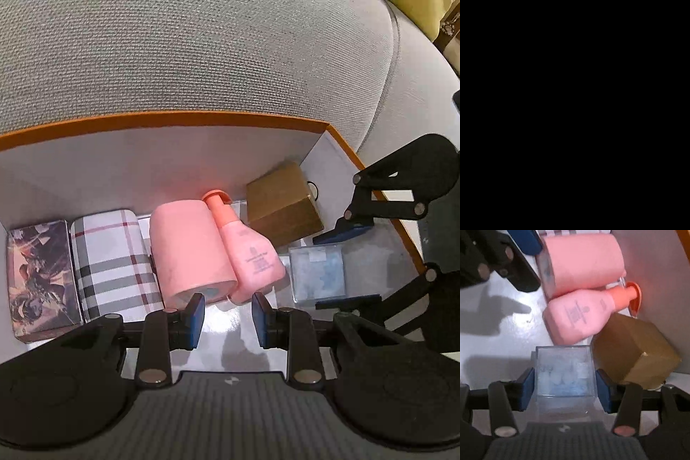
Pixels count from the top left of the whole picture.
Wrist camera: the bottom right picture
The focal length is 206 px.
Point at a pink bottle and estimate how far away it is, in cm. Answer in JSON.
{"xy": [580, 316], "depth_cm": 16.9}
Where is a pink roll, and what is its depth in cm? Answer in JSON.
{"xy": [583, 264], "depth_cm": 16.4}
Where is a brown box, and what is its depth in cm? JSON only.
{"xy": [634, 356], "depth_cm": 14.9}
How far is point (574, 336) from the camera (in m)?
0.17
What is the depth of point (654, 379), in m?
0.17
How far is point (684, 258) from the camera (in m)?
0.13
